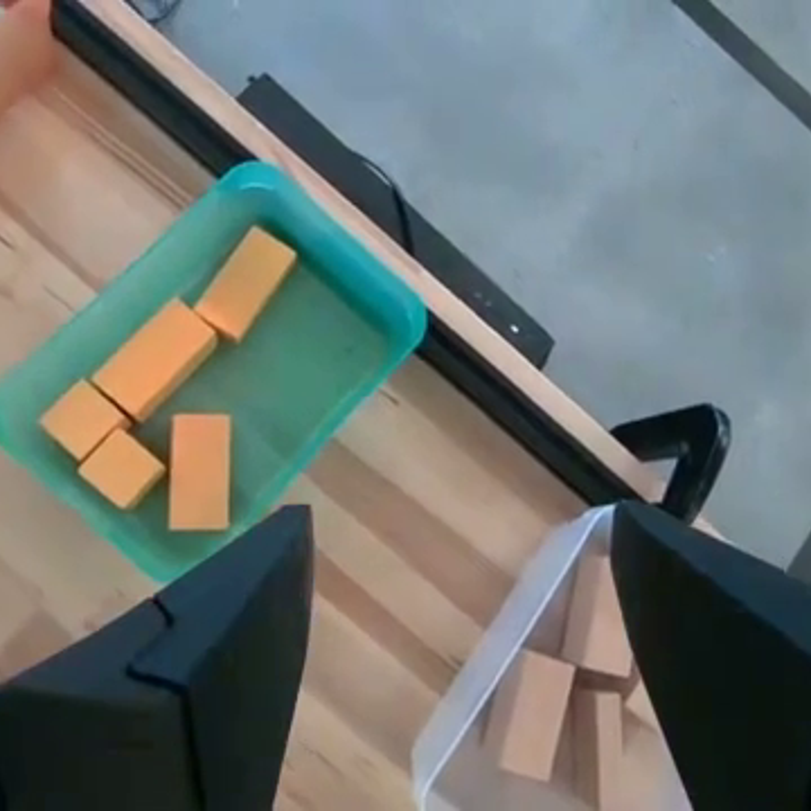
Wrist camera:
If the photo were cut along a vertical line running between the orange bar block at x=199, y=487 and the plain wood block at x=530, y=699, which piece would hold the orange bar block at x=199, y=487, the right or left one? Left.
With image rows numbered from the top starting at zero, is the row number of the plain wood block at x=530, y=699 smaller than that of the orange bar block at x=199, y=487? No.
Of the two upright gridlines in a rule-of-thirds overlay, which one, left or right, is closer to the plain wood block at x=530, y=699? Right.
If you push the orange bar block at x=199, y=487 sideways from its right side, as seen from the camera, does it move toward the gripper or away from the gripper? Away from the gripper.
